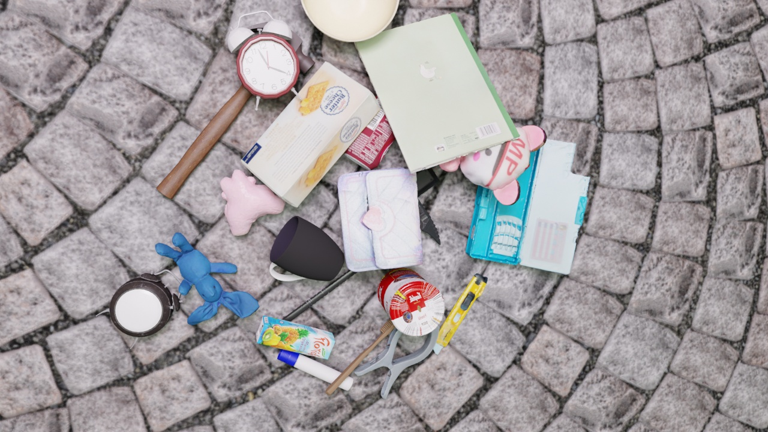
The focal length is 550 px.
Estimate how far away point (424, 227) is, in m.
0.920
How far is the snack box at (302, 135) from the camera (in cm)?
84.9
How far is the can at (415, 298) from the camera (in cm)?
89.9
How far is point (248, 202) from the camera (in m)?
0.840
